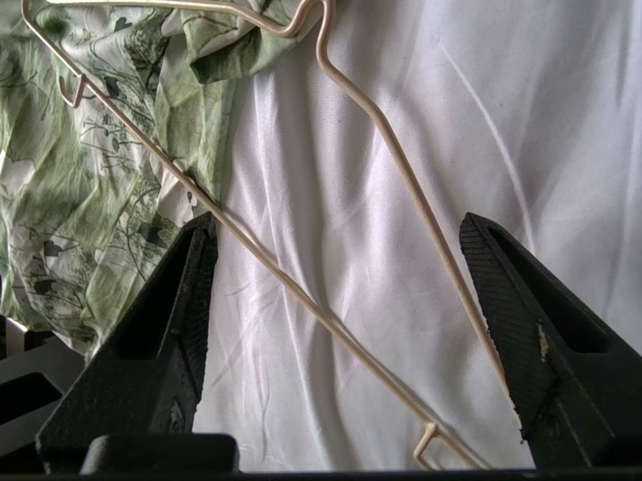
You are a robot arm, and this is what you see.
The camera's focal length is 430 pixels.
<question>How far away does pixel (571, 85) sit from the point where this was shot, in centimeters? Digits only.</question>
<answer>12.3</answer>
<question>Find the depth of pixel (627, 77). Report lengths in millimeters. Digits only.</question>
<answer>115</answer>
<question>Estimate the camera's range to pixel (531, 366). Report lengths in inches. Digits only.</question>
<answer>3.3</answer>
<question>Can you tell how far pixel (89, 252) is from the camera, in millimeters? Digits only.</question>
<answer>339</answer>
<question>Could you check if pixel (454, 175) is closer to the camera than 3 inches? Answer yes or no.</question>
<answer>No</answer>
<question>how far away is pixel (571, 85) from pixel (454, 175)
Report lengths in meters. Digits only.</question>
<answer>0.044</answer>
